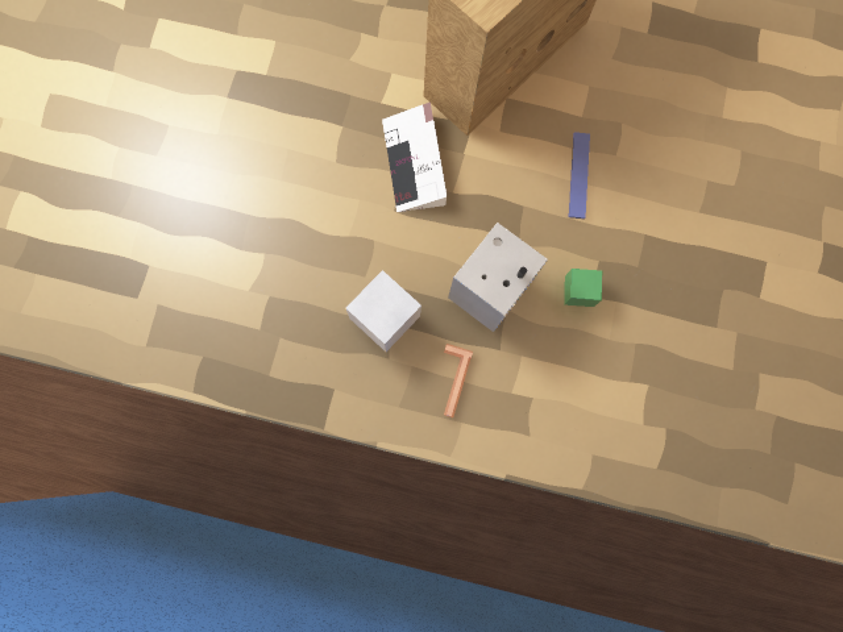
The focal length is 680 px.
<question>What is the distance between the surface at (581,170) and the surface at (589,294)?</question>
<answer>0.138 metres</answer>
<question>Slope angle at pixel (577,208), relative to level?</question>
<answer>1°</answer>
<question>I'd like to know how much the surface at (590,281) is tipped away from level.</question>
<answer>0°</answer>
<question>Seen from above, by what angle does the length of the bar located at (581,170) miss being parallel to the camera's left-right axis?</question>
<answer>84°</answer>
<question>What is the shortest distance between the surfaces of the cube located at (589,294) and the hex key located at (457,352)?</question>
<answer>0.101 metres</answer>
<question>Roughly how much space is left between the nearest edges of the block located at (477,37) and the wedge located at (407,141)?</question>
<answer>0.009 metres</answer>
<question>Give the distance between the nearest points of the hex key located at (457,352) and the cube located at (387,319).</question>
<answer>0.037 metres</answer>
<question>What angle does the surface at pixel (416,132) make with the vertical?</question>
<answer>65°</answer>
